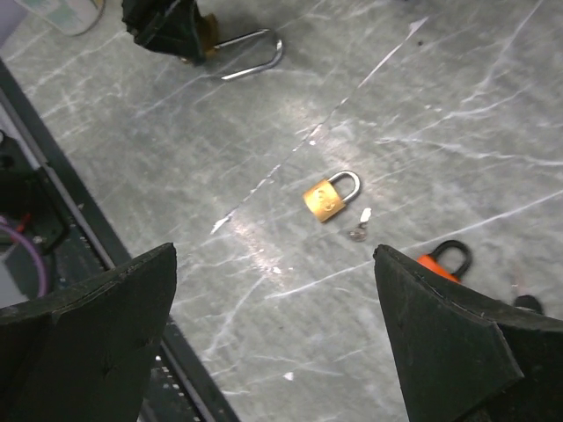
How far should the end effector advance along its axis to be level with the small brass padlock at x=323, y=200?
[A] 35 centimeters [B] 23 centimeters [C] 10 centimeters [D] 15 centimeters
D
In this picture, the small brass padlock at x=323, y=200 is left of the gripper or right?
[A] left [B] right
B
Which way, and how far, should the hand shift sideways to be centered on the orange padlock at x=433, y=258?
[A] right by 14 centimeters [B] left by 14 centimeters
A
